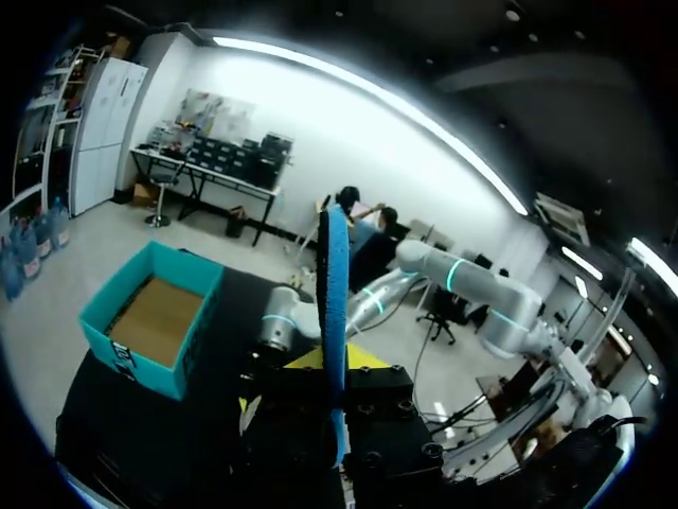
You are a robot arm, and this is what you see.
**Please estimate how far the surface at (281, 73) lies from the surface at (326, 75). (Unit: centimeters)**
62.6

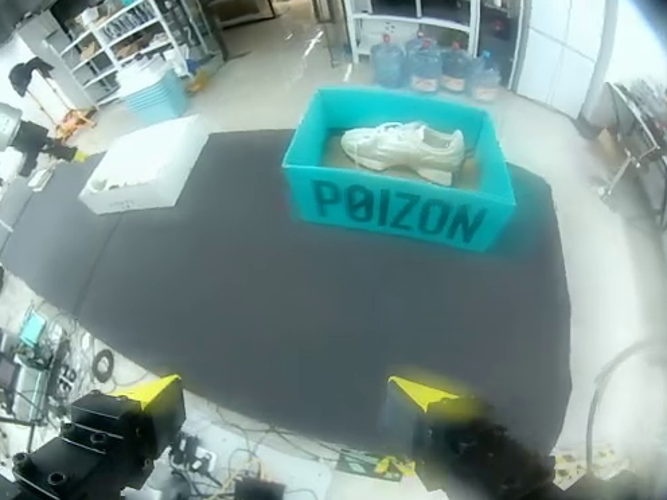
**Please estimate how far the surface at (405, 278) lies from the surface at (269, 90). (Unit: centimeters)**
250.8

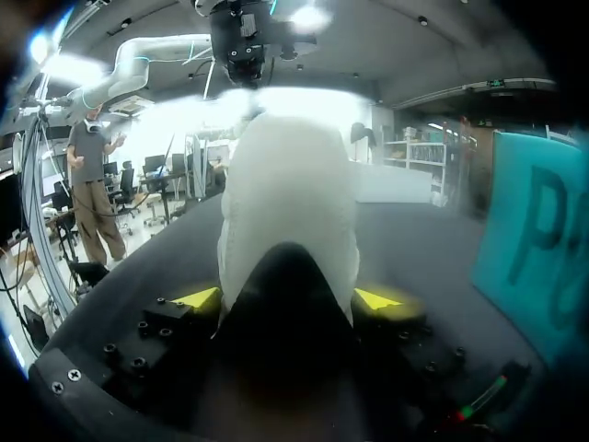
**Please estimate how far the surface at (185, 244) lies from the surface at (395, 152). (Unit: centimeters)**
496.3

